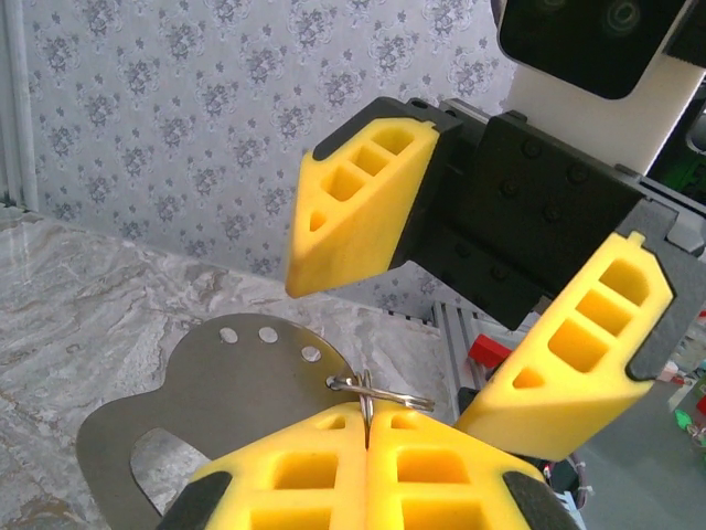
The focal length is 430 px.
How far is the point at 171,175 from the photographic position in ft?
2.29

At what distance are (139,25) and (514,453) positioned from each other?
71.7 cm

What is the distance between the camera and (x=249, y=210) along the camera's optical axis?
2.352 feet

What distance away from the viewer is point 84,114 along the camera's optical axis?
66.1 centimetres

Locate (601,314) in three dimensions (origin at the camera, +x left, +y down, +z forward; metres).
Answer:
(-0.058, 0.011, 0.102)

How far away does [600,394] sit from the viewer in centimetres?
8.9

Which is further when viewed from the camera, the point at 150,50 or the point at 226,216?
the point at 226,216

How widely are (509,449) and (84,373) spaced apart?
465 millimetres

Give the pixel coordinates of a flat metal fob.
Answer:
(221, 375)

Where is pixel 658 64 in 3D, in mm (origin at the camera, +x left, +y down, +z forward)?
(-76, -51, 109)

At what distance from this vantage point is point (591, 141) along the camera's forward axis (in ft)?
0.45

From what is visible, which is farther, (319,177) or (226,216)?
(226,216)

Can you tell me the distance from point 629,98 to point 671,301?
2.33 inches

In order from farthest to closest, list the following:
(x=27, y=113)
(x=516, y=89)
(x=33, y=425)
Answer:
1. (x=27, y=113)
2. (x=33, y=425)
3. (x=516, y=89)

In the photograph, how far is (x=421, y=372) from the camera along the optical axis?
588mm

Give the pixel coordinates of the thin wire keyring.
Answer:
(370,387)

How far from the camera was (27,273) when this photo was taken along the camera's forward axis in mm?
539

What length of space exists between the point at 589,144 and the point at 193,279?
57.9cm

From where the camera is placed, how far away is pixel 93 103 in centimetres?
65.3
